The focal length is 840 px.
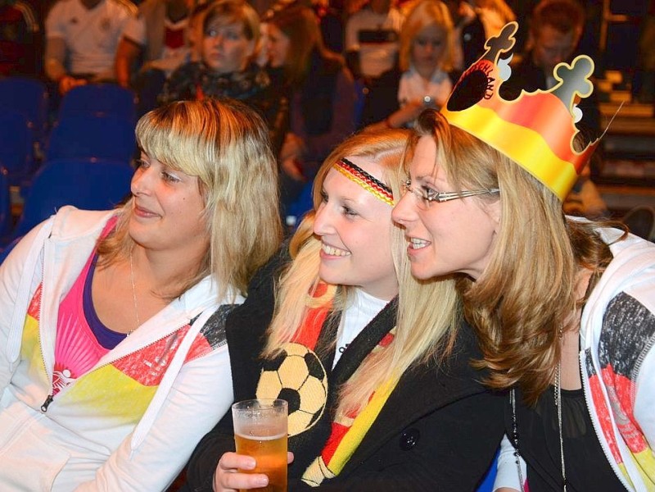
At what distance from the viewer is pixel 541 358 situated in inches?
75.7

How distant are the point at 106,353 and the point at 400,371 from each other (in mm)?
842

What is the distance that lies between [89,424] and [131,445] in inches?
8.0

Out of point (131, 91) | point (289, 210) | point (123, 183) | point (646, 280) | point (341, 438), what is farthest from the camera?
point (131, 91)

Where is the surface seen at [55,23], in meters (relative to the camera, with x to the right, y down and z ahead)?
(-2.12, -1.73, 6.59)

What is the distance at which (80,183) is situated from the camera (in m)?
3.60

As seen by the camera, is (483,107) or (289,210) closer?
(483,107)

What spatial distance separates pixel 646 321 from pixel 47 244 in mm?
1604

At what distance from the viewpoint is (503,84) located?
190 centimetres

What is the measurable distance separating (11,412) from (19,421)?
0.17 feet

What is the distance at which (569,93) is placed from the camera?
6.07 feet

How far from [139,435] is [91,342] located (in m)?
0.33

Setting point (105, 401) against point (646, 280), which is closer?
point (646, 280)

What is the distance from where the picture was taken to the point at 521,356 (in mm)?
1912

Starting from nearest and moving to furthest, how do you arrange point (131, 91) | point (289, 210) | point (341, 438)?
point (341, 438) < point (289, 210) < point (131, 91)

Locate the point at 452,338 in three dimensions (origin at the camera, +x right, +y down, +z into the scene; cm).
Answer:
(31, 23, 209)

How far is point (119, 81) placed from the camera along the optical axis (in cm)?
628

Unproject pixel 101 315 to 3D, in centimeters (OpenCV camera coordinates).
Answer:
(-64, 20, 241)

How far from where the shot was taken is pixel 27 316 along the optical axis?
2.38 m

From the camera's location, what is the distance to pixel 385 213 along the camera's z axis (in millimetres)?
2154

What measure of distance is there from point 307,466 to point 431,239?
66 cm

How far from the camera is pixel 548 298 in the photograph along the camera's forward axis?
1.87m

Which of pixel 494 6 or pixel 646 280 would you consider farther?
pixel 494 6
